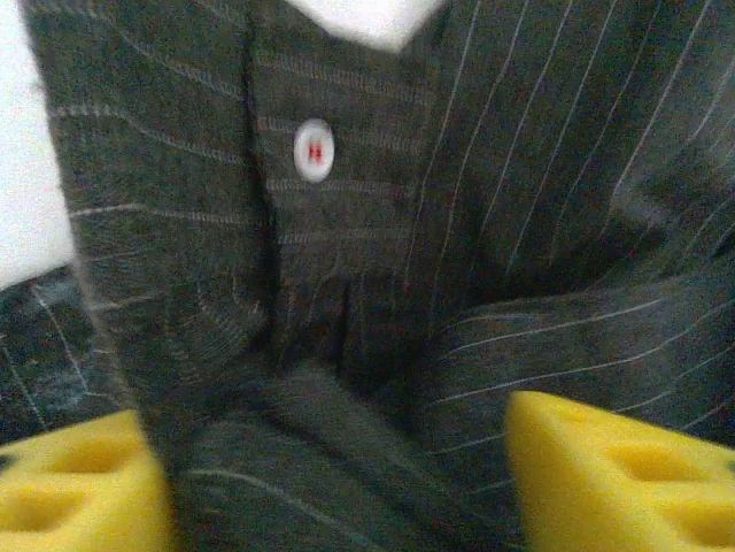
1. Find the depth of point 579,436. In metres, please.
~0.071 m
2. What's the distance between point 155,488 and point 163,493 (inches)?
~0.1 in
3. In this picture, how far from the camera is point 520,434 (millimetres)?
~86 mm
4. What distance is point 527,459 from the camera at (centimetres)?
~8.3 cm
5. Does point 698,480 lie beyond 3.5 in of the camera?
No
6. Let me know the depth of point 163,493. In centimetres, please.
~6.5 cm
